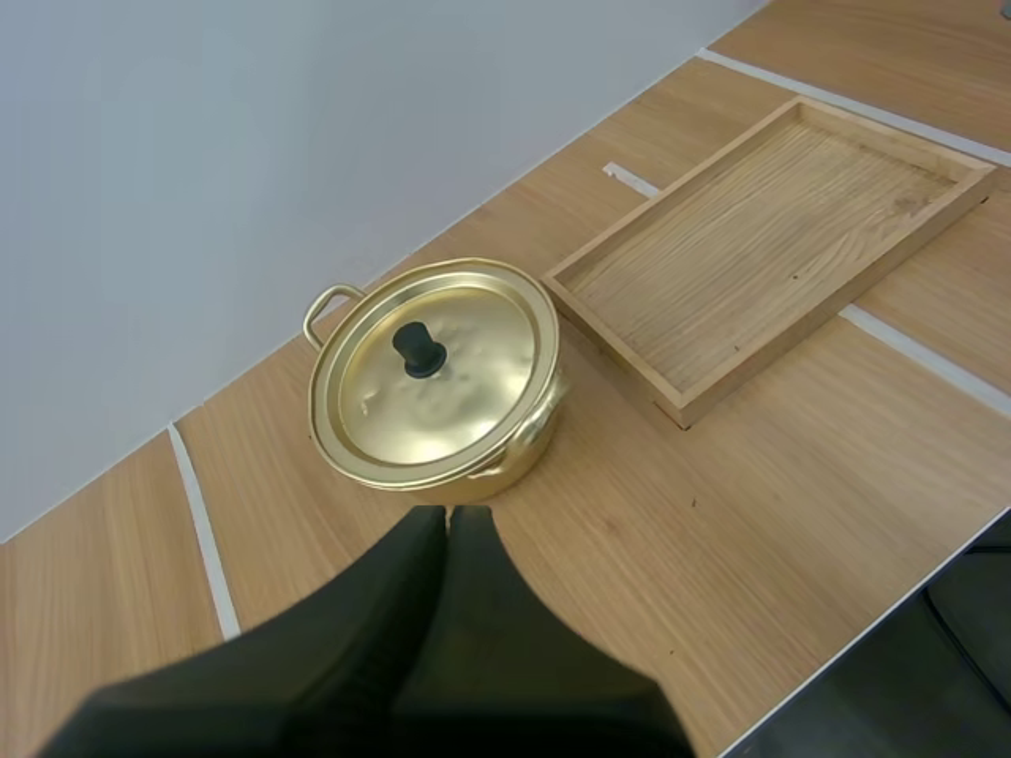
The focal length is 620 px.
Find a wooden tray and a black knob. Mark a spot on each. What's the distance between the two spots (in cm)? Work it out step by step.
Wooden tray: pixel (691, 386), depth ≈ 38.8 cm
Black knob: pixel (419, 346), depth ≈ 35.7 cm
Offset in the image plane ≈ 16.8 cm
Depth offset = 38.8 - 35.7 = 3.1 cm
Total distance = sqrt(offset in the image plane^2 + depth offset^2) = sqrt(16.8^2 + 3.1^2) = 17.1 cm
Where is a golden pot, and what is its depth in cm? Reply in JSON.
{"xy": [435, 379], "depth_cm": 36.8}
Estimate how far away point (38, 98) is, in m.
0.360
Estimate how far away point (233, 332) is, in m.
0.522
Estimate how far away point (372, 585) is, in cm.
8.4
